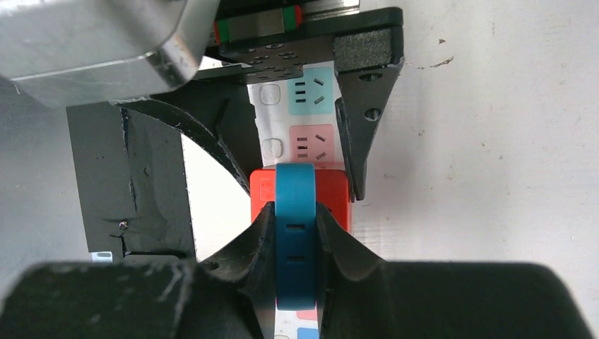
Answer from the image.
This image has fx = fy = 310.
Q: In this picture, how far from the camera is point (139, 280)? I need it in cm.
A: Around 3.3 centimetres.
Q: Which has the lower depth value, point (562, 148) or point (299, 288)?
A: Pretty sure it's point (299, 288).
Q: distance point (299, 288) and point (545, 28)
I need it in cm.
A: It comes to 24.8 centimetres.
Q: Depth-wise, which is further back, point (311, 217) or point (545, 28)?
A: It's point (545, 28).
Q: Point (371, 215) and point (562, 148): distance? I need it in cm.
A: Straight line: 14.8 centimetres.
